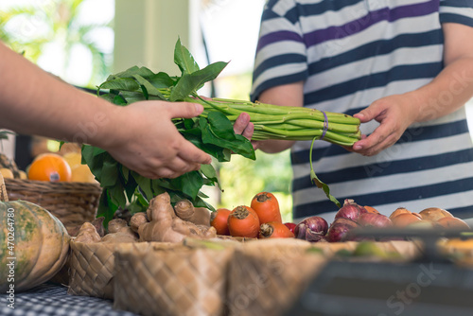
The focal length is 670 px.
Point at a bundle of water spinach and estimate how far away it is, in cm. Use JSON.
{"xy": [201, 132], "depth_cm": 104.6}
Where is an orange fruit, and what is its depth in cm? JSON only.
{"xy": [49, 168], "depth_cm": 136.6}
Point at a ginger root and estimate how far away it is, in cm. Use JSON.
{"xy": [168, 223], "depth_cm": 94.5}
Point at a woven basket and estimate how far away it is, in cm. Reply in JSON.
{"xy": [59, 199], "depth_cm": 129.8}
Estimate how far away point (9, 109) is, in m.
0.791
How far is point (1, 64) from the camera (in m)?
0.768
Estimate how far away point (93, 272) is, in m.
0.913
